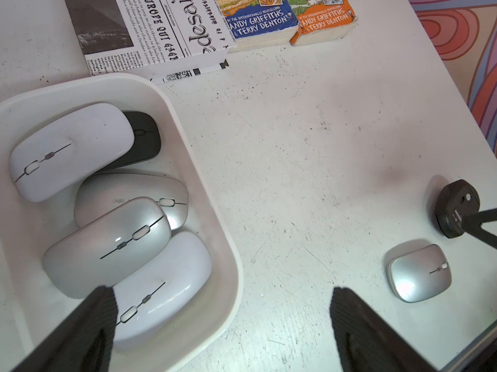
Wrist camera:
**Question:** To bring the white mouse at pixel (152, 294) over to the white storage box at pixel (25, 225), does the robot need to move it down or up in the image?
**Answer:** up

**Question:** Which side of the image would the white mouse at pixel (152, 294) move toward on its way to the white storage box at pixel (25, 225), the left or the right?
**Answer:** left

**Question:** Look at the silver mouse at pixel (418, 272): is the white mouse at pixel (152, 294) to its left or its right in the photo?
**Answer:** left

